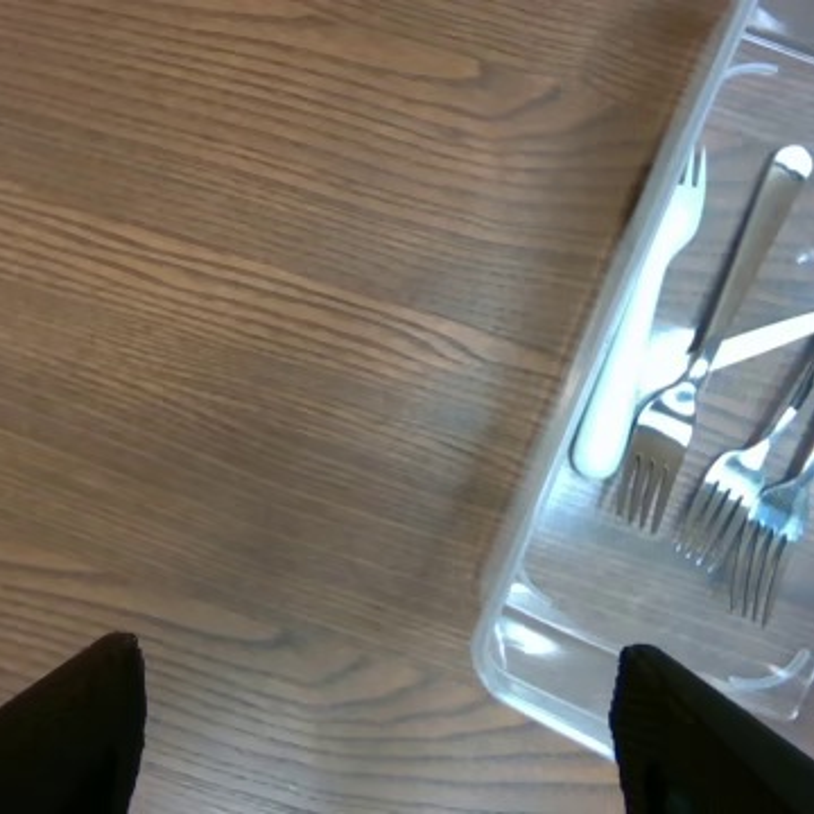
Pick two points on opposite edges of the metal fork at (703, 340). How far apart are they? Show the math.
True span ≈ 18.9 cm
Edge pixels: (627, 519), (786, 147)
Span in the image = √((786 - 627)² + (519 - 147)²) = 405 px
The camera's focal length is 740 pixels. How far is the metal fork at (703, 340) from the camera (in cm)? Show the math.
Distance = focal length · true span / span in the image = 740 · 18.9 / 405 = 34.5 cm
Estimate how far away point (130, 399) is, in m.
0.348
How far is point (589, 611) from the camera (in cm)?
34.1
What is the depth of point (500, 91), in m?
0.345
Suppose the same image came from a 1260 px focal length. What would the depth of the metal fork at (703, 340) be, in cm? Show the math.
Distance = focal length · true span / span in the image = 1260 · 18.9 / 405 = 58.8 cm
